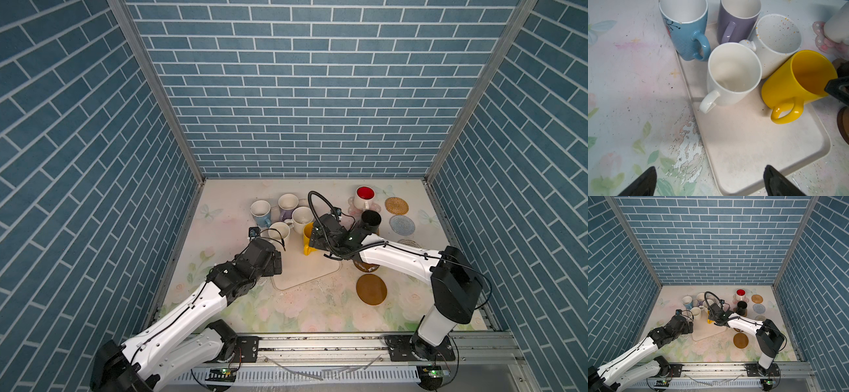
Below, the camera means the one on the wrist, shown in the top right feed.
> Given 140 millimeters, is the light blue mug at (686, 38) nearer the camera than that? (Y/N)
N
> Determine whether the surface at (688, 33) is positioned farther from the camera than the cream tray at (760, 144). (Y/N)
N
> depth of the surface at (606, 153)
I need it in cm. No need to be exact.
roughly 19 centimeters
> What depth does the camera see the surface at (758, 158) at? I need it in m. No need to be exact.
roughly 0.23 meters
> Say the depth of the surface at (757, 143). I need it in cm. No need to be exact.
roughly 24 centimeters
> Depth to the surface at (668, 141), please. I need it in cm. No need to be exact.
roughly 21 centimeters
